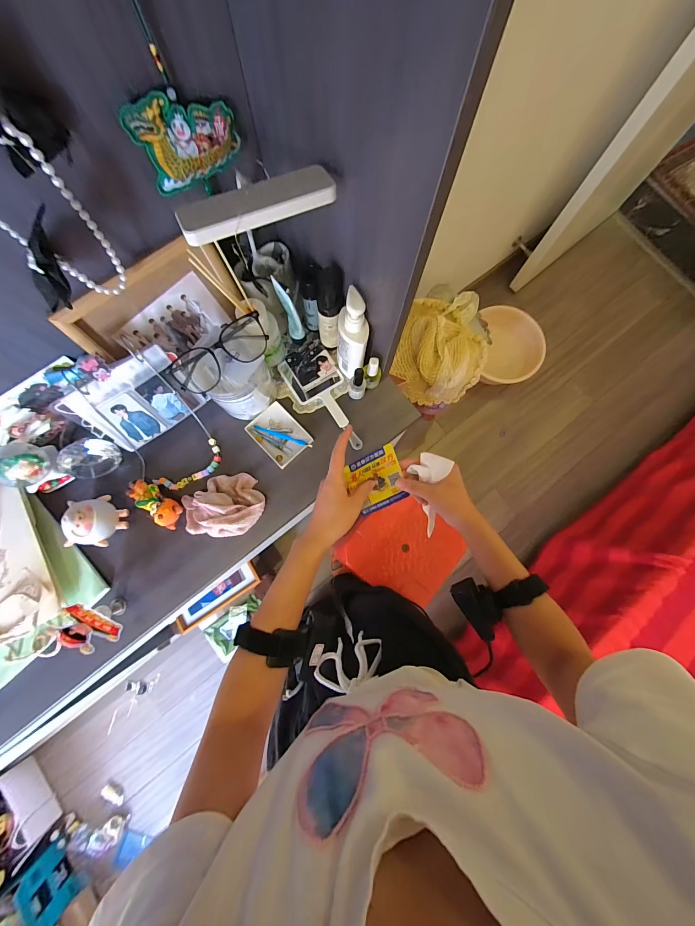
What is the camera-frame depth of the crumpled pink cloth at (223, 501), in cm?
50.3
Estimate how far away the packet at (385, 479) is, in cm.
43.2
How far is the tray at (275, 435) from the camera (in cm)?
53.9
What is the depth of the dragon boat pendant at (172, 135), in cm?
34.0
